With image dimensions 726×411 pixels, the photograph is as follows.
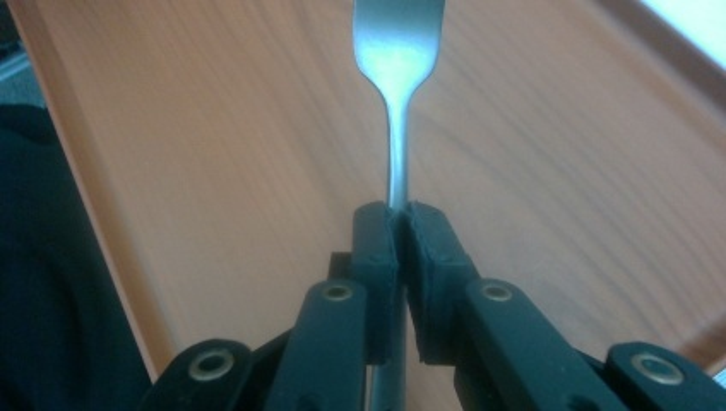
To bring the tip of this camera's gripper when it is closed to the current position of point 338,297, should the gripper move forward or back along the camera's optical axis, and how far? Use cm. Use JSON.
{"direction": "back", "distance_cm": 4.2}

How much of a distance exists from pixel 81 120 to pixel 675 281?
0.288m

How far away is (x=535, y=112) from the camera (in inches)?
6.78

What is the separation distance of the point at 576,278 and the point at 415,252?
3.88 inches

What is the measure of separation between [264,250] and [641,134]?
17.5 cm

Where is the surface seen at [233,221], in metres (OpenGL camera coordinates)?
(-0.059, -0.008, -0.171)

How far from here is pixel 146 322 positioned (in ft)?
0.507

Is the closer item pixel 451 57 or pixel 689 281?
pixel 689 281

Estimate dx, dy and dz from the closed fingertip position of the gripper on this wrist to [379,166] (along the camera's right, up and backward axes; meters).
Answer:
(-0.001, 0.024, -0.059)

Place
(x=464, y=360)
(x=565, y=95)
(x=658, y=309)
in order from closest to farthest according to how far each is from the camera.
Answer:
1. (x=464, y=360)
2. (x=658, y=309)
3. (x=565, y=95)

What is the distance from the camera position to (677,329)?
0.140 metres

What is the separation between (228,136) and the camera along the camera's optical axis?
18.4cm

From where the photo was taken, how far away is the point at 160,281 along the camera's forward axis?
0.167m

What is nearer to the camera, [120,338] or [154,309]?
[154,309]

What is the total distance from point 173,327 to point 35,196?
14.0 centimetres

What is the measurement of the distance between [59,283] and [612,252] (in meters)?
0.276

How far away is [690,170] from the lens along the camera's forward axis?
0.515 ft

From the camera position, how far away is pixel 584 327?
14.3cm

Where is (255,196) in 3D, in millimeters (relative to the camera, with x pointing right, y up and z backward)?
(-49, 4, -173)

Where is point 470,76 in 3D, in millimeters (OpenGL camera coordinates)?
(52, 63, -181)

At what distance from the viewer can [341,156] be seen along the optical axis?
175mm

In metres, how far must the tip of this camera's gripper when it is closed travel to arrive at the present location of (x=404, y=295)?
0.025

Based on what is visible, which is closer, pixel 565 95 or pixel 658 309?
pixel 658 309

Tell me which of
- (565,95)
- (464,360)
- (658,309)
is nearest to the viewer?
(464,360)

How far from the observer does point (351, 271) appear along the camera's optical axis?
77 mm

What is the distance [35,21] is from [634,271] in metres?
0.339

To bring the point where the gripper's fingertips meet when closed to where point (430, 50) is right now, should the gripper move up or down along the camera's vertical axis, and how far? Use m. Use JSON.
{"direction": "up", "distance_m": 0.051}
